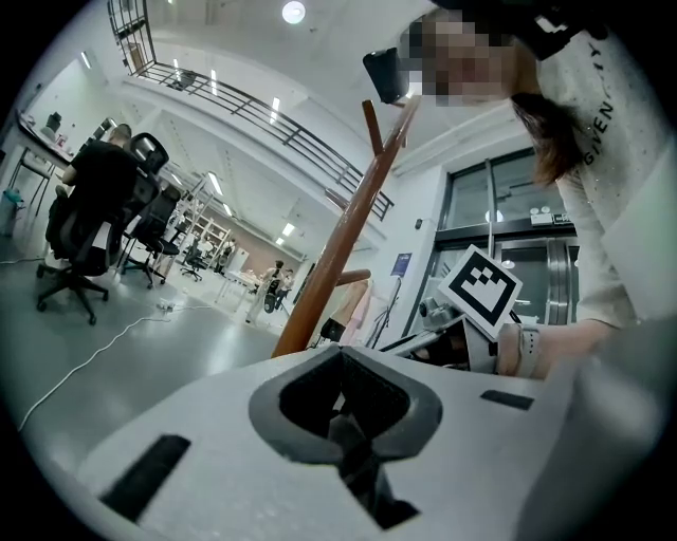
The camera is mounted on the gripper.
Prompt: what depth is the point at (333, 211) at
Answer in meters. Digits only.
Response: 2.82

Prompt: Give me the range from the camera to the point at (432, 294). Answer in meters. Digits only.
Response: 2.23

Prompt: What's the straight distance from the point at (432, 294) over to the point at (333, 211) in meters? Digits only.
Response: 2.17

